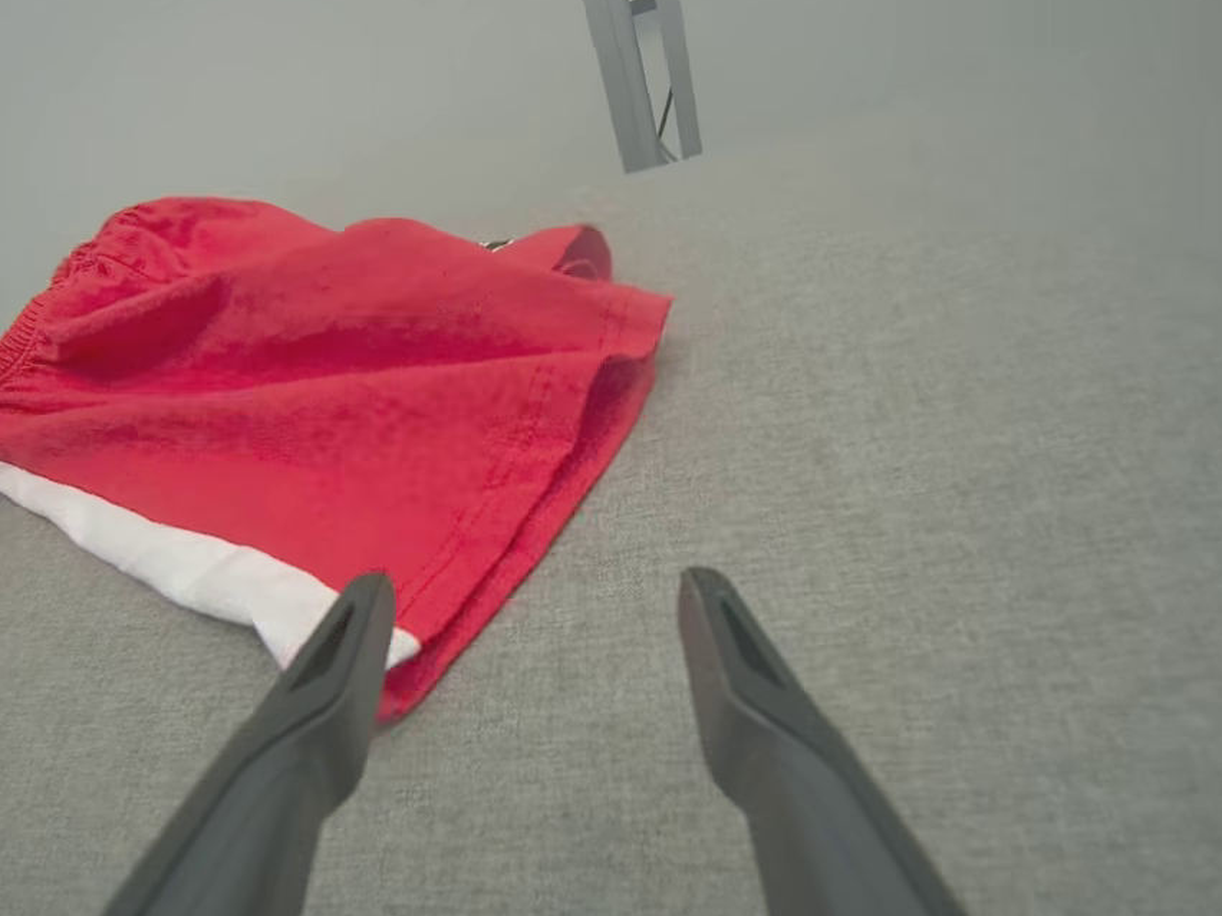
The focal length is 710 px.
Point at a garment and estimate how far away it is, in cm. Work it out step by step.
Location: (308, 405)
Opposite edges: (157, 587), (401, 220)
Size in pixels = √((401 − 157)² + (587 − 220)²) = 441 px
Physical size ≈ 13.5 cm
Depth = focal length × physical size / size in pixels = 710 × 13.5 / 441 = 21.7 cm
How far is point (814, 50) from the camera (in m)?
0.552
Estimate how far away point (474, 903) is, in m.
0.127
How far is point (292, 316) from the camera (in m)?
0.235
